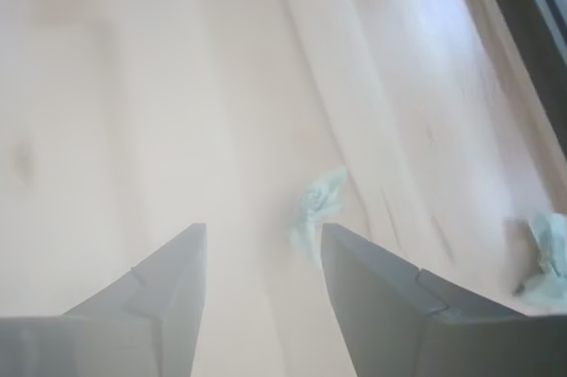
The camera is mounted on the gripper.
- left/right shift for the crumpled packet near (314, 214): 2.3 cm right
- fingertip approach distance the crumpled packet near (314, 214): 5.4 cm
